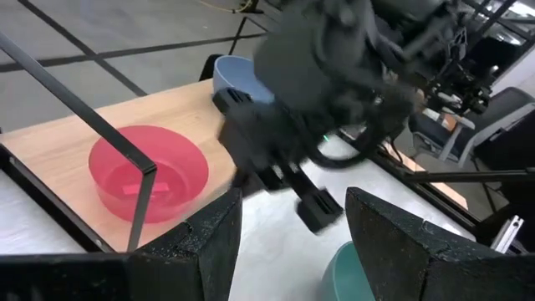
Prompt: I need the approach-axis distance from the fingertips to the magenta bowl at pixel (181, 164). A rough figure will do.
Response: about 21 cm

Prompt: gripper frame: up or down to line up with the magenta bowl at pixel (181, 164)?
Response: down

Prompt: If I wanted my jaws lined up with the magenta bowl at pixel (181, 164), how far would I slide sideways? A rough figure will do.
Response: 12 cm to the left

